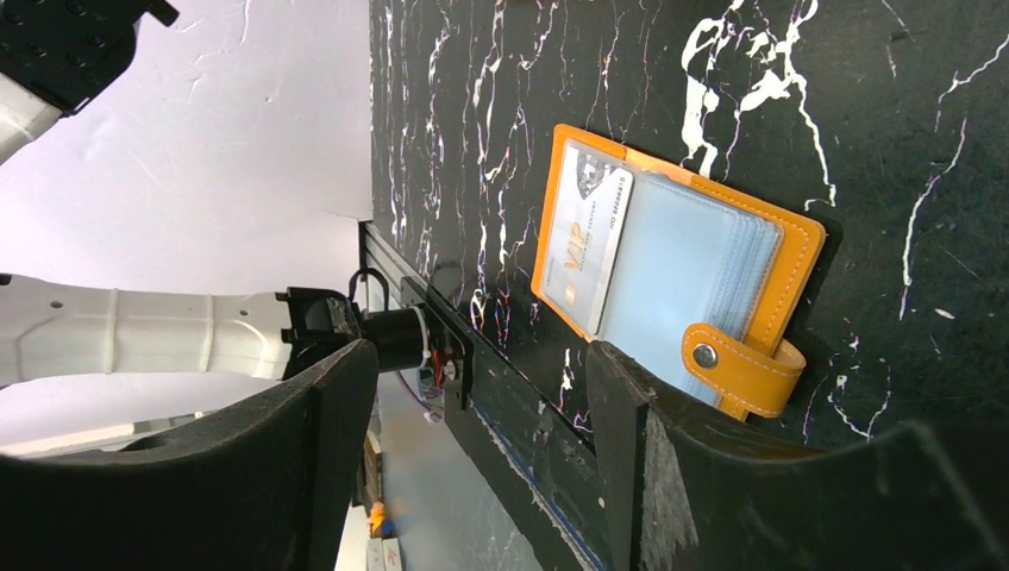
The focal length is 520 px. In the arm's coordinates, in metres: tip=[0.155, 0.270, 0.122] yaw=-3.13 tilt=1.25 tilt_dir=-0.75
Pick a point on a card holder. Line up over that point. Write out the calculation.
Card holder: at (699, 292)
Where the gripper would land: (697, 323)
Offset right in the image ≈ -0.010 m
Offset up in the image ≈ 0.009 m
Image right, in the arm's axes = (cos(yaw), sin(yaw)) = (cos(-3.13), sin(-3.13)) = (-1.000, -0.012)
Image up, in the arm's axes = (-sin(yaw), cos(yaw)) = (0.012, -1.000)
Move = offset right * image right + offset up * image up = -0.010 * (-1.000, -0.012) + 0.009 * (0.012, -1.000) = (0.010, -0.009) m
Target = tip + move = (0.155, 0.270) + (0.010, -0.009) = (0.165, 0.261) m
Length of the move = sqrt(0.010^2 + (-0.009)^2) = 0.013 m
Lined up before the move (within 0.02 m)? 0.013 < 0.02, so yes
